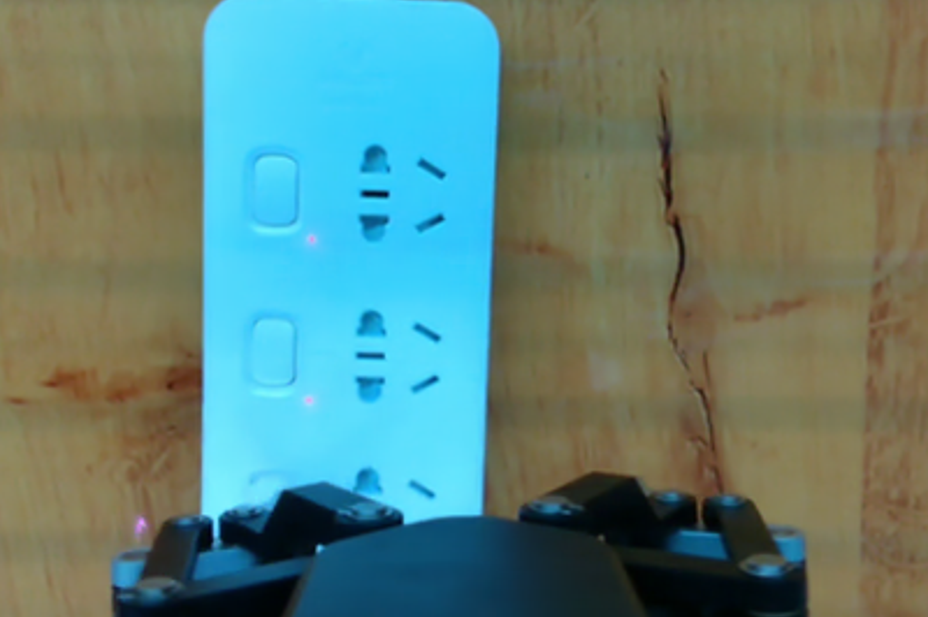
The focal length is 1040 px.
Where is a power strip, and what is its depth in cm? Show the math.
Pixel: (353, 70)
Edges: (205, 241), (490, 245)
Size in the image = √((490 − 205)² + (245 − 241)²) = 285 px
Real size ≈ 7.2 cm
Depth = focal length × real size / size in the image = 1040 × 7.2 / 285 = 26.3 cm
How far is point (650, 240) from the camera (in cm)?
29.3
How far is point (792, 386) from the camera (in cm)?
29.9
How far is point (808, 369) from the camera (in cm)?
29.8
